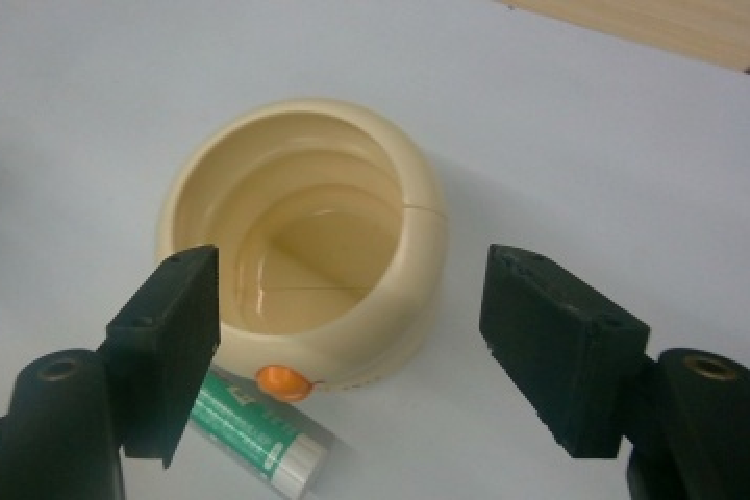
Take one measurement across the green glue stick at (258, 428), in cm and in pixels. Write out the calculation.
Actual span ≈ 2.4 cm
Endpoints: (239, 457), (271, 411)
Apparent span = √((271 - 239)² + (457 - 411)²) = 56 px
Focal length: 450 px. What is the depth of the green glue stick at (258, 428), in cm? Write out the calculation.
Depth = focal length × actual span / apparent span = 450 × 2.4 / 56 = 19.3 cm
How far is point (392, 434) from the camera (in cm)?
20.9
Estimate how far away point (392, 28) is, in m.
0.283
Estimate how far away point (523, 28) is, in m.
0.261
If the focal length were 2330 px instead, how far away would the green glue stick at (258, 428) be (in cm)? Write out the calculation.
Depth = focal length × actual span / apparent span = 2330 × 2.4 / 56 = 99.9 cm
